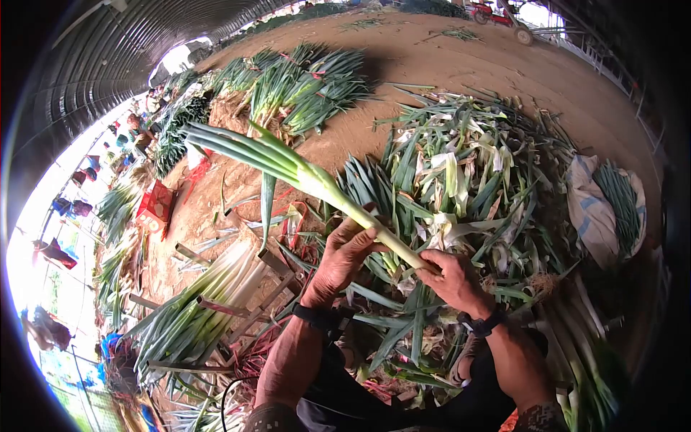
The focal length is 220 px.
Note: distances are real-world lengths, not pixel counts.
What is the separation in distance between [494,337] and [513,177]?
0.760 meters

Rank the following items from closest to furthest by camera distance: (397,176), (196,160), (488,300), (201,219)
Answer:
(488,300) < (397,176) < (201,219) < (196,160)

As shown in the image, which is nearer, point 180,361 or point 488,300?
point 488,300

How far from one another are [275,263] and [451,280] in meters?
0.568

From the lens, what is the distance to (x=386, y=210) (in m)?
0.927

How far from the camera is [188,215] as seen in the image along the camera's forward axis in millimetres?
1419

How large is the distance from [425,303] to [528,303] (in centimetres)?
37.5

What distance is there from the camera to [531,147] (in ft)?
2.609

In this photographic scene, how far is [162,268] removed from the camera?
3.953 ft

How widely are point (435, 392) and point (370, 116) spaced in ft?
5.221

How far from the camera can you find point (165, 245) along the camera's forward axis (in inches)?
52.12

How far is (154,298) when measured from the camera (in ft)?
3.550

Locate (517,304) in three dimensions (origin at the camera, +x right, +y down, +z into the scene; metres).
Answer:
(0.700, 0.358, 0.623)

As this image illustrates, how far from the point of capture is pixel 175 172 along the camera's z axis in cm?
192.1

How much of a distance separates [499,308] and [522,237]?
656 millimetres

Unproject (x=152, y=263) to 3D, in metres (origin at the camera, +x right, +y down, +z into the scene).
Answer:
(-1.563, 0.401, 1.282)

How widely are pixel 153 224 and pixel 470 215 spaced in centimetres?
221.1

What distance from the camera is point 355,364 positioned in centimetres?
64.8

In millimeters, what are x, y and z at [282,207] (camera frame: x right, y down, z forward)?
(-324, -38, 1172)

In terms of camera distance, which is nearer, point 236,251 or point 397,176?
point 236,251

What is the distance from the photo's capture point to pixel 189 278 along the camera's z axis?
1.107 metres

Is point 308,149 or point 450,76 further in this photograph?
point 450,76

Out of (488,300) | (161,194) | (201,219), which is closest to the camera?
(488,300)
